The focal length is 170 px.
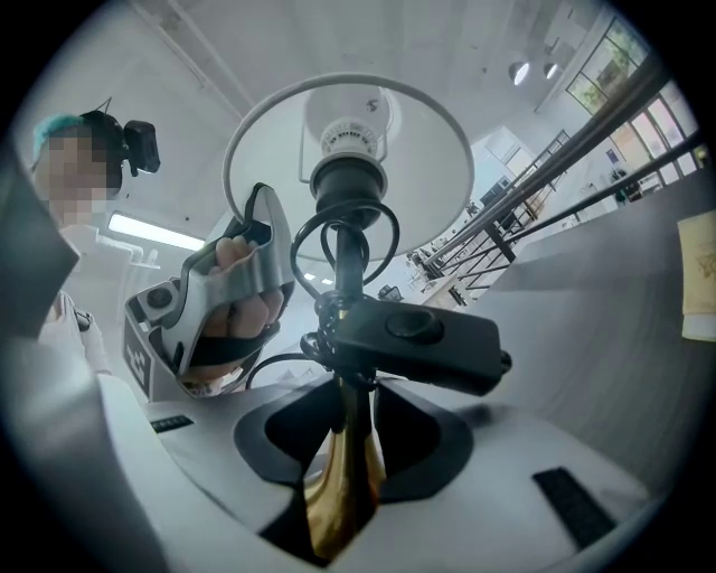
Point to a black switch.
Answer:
(418, 340)

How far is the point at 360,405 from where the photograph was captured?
0.283 ft
